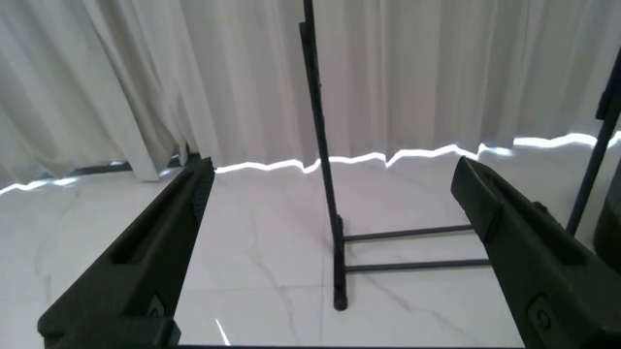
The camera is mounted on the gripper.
Q: Has the spot at (117, 142) got more than 300cm of space between it and the camera?
A: no
Q: Has the spot at (588, 265) got more than 8cm of space between it and the camera?
A: yes
Q: Has the spot at (132, 139) got more than 76cm of space between it and the camera?
A: yes
Q: Has the spot at (243, 53) got more than 100cm of space between it and the camera?
A: yes
Q: Has the spot at (378, 264) got more than 200cm of space between it and the camera?
A: no
